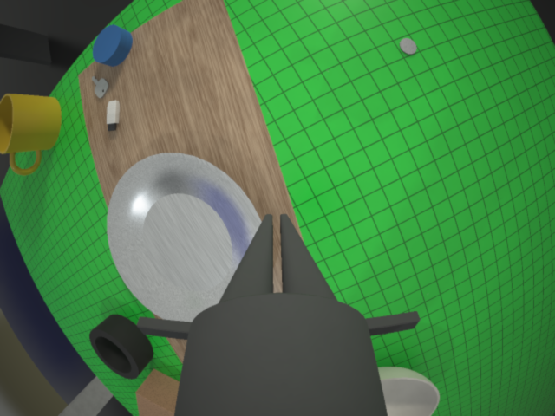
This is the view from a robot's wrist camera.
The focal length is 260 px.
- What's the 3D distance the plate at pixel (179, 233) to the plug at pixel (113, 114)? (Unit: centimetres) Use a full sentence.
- The estimated distance from the plug at pixel (113, 114) to the plate at pixel (179, 233) is 17.1 centimetres.
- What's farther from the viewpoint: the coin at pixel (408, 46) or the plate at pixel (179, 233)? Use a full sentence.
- Of the coin at pixel (408, 46) and the plate at pixel (179, 233), the more distant from the viewpoint is the plate.
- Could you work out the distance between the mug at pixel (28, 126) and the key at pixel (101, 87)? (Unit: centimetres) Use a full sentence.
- The Euclidean distance from the mug at pixel (28, 126) to the key at pixel (101, 87) measures 12.8 centimetres.
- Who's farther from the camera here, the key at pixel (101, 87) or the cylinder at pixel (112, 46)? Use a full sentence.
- Of the key at pixel (101, 87) and the cylinder at pixel (112, 46), the one with the larger depth is the key.
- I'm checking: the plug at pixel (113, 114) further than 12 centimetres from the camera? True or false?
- True
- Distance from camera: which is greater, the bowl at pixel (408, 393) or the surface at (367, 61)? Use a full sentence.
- Of the bowl at pixel (408, 393) and the surface at (367, 61), the more remote from the camera is the bowl at pixel (408, 393).
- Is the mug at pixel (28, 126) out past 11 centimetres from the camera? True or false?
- True
